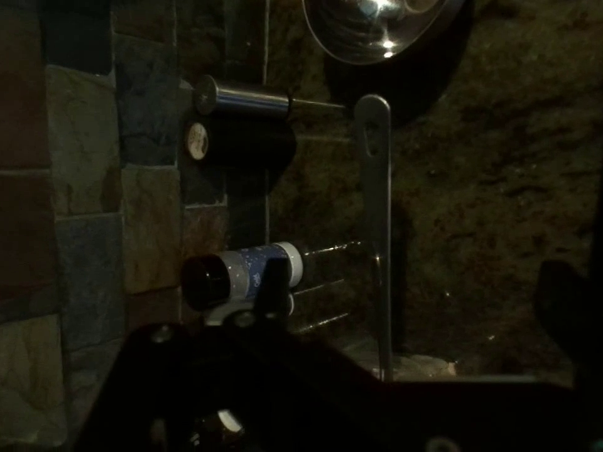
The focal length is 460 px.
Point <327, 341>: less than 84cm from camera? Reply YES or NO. YES
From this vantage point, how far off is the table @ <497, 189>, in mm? 300mm
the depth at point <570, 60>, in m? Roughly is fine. 0.26m
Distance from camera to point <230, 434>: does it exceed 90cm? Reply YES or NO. NO
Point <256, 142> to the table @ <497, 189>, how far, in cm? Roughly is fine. 20cm
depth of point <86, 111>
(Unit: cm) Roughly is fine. 33cm
